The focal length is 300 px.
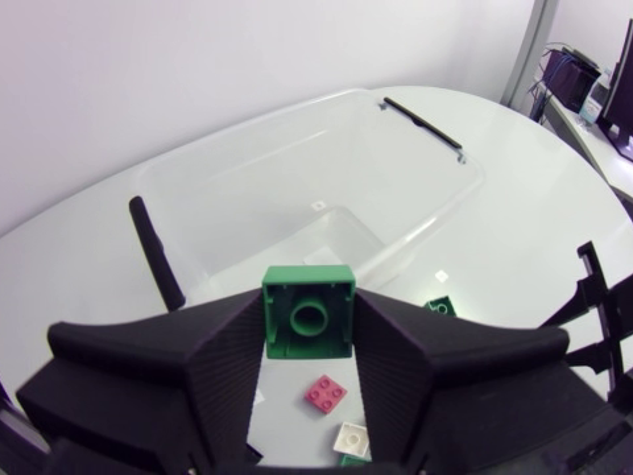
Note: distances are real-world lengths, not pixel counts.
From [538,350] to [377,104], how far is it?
324mm

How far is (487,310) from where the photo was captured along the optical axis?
353mm

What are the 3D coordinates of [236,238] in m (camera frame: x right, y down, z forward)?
(-0.095, 0.001, 0.348)

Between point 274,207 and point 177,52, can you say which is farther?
point 177,52

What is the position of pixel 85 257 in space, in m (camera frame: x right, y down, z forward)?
(-0.356, 0.039, 0.361)

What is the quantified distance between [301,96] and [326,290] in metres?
0.606

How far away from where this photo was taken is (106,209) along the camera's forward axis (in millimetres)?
418

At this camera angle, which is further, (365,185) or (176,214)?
(365,185)

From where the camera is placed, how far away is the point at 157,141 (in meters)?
0.492

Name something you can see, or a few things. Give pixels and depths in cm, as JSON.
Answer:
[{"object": "green brick", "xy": [309, 314], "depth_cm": 10.7}]

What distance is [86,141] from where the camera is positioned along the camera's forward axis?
0.394m

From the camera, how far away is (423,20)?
60.4 centimetres

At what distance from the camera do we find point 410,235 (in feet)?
0.651

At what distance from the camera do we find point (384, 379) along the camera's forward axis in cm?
6.6

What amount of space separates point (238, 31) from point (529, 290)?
64.5 cm

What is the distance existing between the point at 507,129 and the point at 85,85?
3.073ft

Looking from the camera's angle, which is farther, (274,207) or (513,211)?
(513,211)

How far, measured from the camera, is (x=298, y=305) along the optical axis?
99 millimetres
